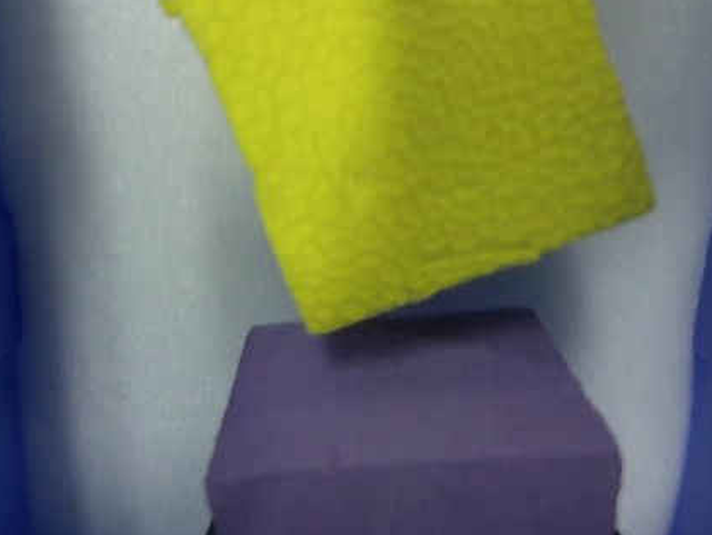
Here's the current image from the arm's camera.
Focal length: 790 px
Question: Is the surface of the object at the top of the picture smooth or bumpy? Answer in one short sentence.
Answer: Its surface is bumpy.

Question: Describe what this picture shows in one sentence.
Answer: A yellow piece with a bumpy texture is tilted above a purple block, against a pale background with blue at the left and right edges.

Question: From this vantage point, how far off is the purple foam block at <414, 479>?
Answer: The purple foam block at <414, 479> sits about 4.2 in away.

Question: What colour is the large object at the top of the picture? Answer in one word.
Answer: Yellow

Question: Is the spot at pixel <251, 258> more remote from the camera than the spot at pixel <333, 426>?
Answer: yes

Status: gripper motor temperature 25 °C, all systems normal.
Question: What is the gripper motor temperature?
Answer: 25 °C

